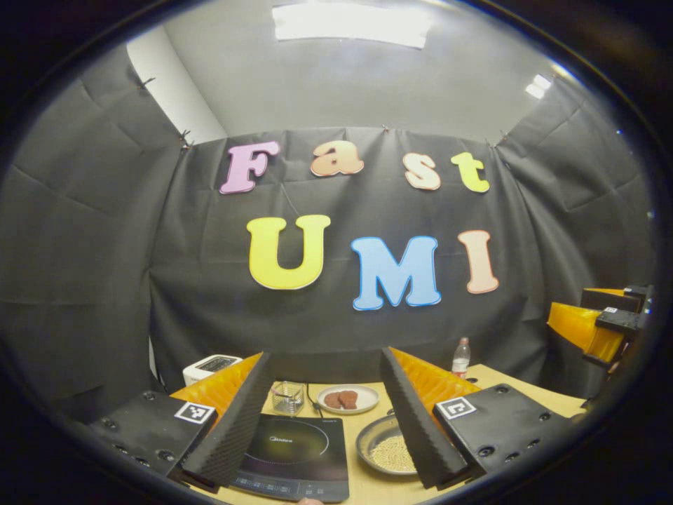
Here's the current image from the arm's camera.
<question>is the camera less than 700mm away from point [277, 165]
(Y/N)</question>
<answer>N</answer>
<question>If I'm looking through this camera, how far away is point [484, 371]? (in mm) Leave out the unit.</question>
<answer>693</answer>
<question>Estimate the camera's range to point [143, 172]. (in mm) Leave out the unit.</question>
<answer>783</answer>
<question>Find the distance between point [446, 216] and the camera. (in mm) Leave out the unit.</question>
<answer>987</answer>
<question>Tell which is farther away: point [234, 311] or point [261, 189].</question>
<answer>point [261, 189]</answer>
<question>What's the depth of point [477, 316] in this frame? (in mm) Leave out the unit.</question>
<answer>856</answer>
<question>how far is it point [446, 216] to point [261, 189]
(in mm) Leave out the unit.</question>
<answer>920</answer>
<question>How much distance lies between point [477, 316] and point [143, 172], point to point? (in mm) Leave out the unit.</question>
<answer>1863</answer>
